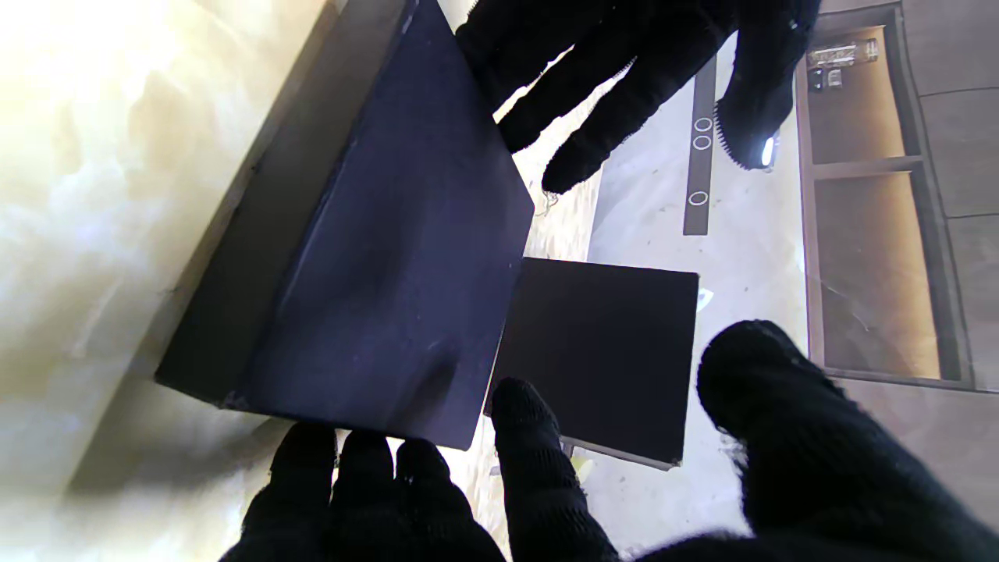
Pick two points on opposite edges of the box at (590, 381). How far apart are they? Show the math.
Actual size ≈ 14.8 cm
Edges: (584, 447), (601, 264)
Size in pixels = √((601 − 584)² + (447 − 264)²) = 184 px
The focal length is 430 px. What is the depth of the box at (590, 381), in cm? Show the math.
Distance from the camera = focal length × actual size / size in pixels = 430 × 14.8 / 184 = 34.6 cm
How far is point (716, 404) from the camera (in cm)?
7.8
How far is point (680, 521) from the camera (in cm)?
58.0
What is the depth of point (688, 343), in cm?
32.0
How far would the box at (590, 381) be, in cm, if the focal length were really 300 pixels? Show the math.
Distance from the camera = focal length × actual size / size in pixels = 300 × 14.8 / 184 = 24.1 cm
